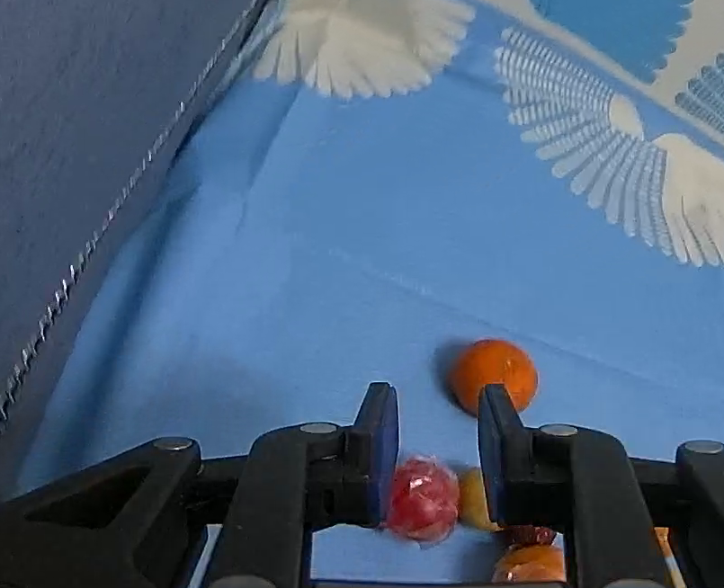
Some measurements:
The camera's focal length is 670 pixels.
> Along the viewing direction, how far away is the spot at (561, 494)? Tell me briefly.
Around 10 cm.
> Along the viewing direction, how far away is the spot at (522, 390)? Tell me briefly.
Around 28 cm.
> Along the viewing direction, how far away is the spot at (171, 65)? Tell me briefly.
Around 24 cm.
